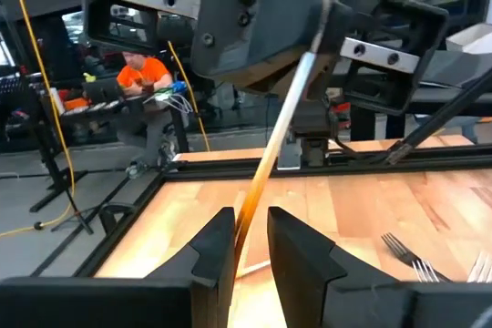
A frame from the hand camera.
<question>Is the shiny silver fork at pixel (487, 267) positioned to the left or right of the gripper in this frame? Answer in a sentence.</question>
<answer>In this image, the shiny silver fork at pixel (487, 267) sits on the gripper's right.</answer>
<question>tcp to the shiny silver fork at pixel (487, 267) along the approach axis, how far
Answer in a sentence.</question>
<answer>The axial distance from the jaws to the shiny silver fork at pixel (487, 267) is 0.205 metres.</answer>
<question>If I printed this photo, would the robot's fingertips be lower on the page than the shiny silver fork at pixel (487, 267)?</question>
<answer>No.</answer>
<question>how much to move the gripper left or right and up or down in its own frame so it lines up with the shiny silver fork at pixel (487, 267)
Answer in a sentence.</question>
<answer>The sideways and vertical offset from the gripper's axis to the shiny silver fork at pixel (487, 267) is 0.321 metres to the right and 0.187 metres down.</answer>
